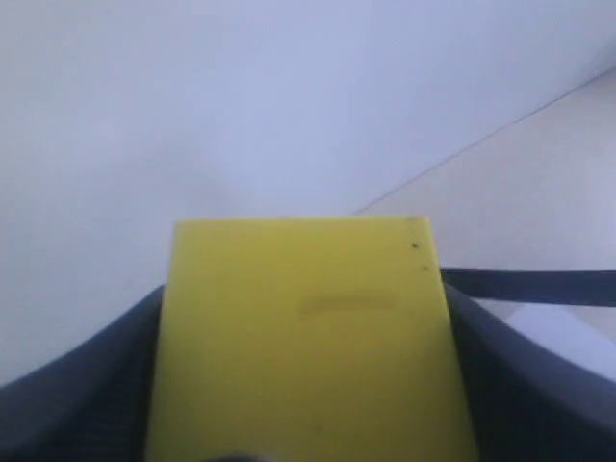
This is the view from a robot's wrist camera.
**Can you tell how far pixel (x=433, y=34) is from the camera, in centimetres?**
46.2

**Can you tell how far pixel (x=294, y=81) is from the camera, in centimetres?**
38.3

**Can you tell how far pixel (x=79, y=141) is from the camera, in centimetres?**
29.9

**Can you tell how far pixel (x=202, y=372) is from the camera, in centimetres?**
9.8

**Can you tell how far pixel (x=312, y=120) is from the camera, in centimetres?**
42.1

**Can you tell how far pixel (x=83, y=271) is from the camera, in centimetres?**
35.1

